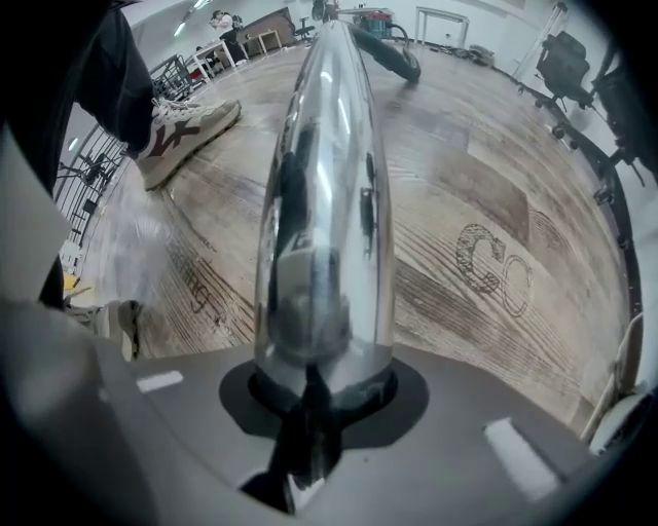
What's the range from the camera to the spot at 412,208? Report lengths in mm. approximately 135 millimeters
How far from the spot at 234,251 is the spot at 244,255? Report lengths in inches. approximately 0.5 inches
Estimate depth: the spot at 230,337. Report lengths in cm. approximately 11.5 centimeters
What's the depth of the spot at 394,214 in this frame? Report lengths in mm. approximately 136 millimeters
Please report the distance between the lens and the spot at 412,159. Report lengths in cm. approximately 15.3 centimeters
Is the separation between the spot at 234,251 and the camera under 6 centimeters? no
